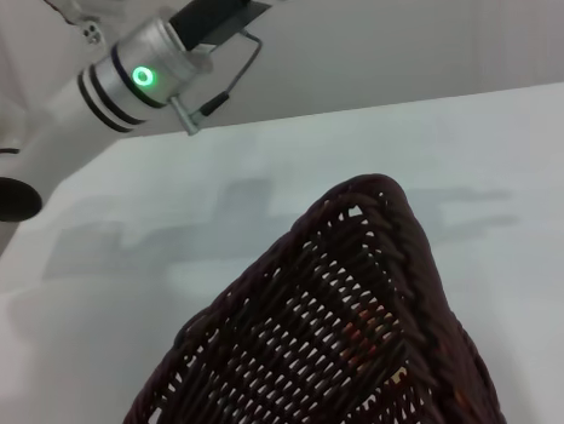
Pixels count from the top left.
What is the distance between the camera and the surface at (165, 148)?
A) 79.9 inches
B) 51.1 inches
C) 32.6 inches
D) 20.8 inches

C

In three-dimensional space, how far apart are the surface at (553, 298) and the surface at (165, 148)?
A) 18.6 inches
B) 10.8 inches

A

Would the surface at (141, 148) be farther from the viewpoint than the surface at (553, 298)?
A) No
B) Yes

B

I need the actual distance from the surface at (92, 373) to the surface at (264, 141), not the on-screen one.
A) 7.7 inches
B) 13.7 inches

B

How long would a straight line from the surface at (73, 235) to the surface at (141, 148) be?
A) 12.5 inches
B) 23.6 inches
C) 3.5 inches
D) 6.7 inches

D

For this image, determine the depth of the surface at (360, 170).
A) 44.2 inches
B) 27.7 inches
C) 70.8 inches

B

